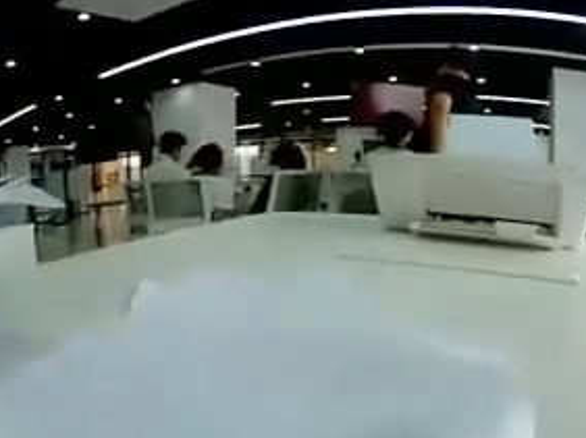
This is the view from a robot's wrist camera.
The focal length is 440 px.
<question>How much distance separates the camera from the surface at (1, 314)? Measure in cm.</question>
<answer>35.8 cm from the camera.</answer>
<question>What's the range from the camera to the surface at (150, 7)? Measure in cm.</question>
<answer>Its depth is about 333.5 cm.</answer>
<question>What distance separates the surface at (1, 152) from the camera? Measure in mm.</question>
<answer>That's 4931 mm.</answer>
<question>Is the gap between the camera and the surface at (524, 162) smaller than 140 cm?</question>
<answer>Yes.</answer>
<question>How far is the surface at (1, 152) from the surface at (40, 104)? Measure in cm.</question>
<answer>Approximately 81.8 cm.</answer>
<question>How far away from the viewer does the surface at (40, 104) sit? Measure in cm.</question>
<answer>It's about 496.5 cm away.</answer>
